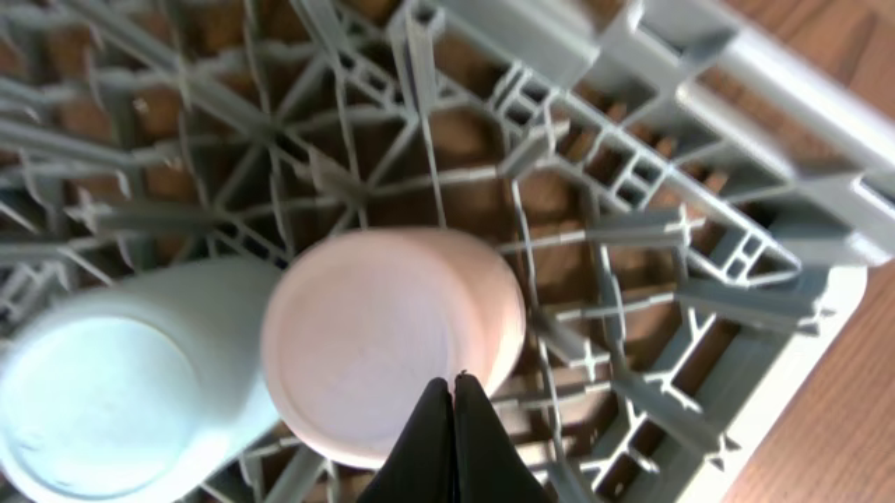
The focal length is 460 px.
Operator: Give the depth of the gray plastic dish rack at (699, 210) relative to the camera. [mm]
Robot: Looks like 231mm.
